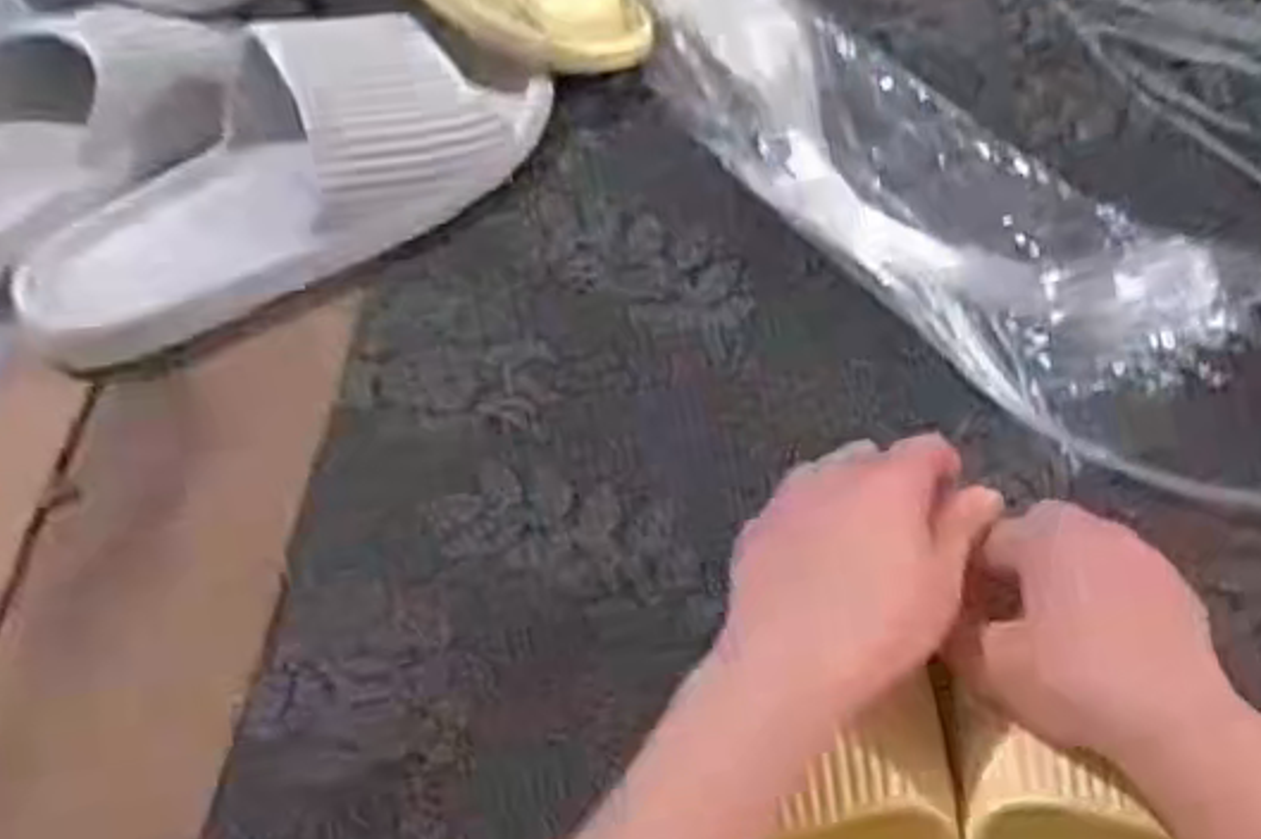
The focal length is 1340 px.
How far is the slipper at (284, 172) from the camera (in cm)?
65.1
